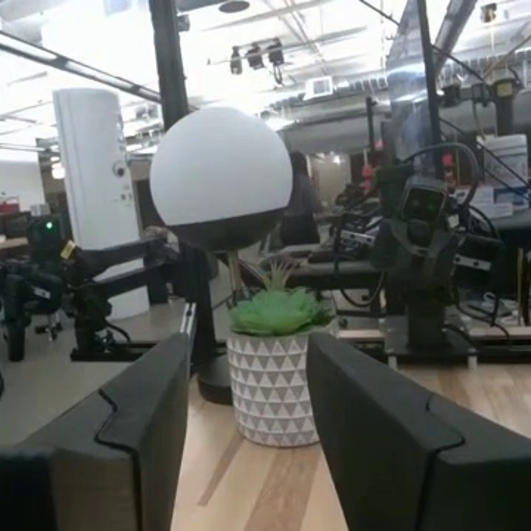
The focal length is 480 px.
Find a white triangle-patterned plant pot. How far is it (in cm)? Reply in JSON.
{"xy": [266, 359], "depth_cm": 51.6}
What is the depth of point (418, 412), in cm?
6.8
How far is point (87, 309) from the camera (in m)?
0.945
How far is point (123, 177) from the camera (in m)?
3.986
